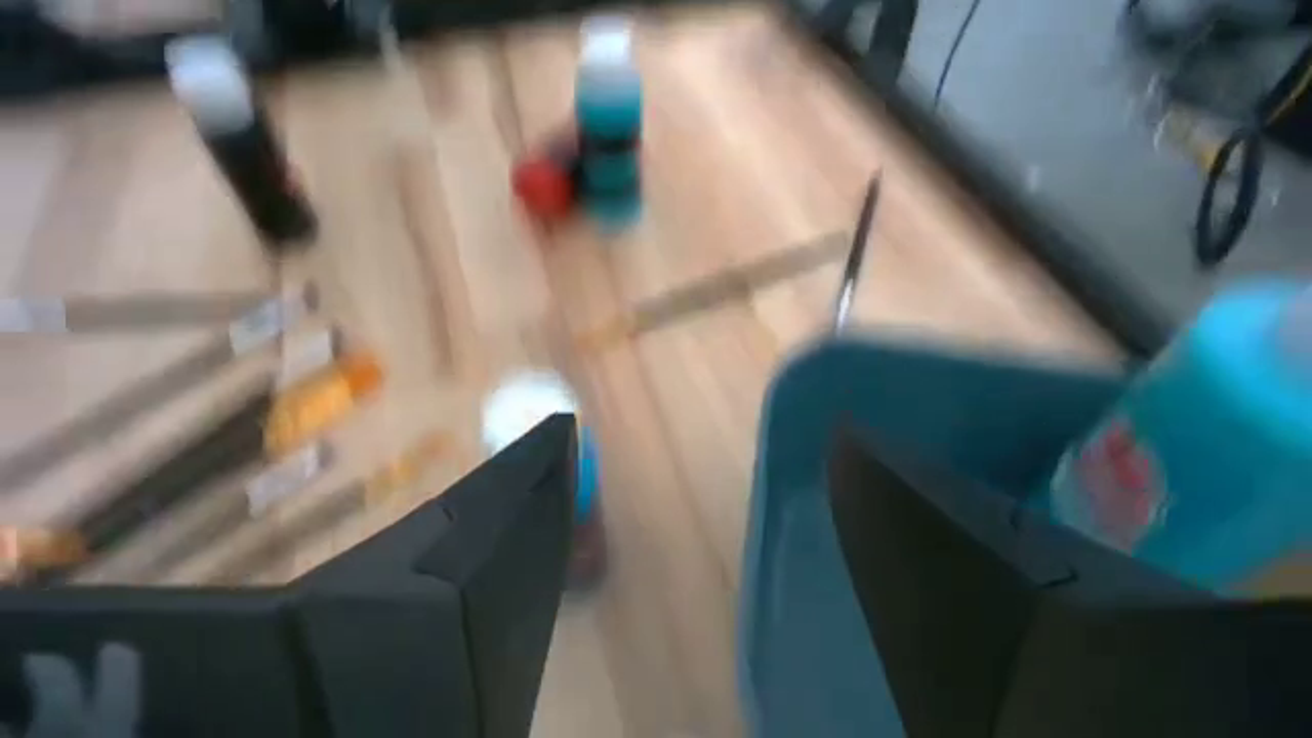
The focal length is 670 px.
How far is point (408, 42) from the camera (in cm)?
50.1
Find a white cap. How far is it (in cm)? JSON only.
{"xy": [208, 72], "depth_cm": 29.7}
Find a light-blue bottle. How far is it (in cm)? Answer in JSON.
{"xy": [607, 85], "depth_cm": 31.5}
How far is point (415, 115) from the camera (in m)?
0.446
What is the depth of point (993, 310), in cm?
33.5
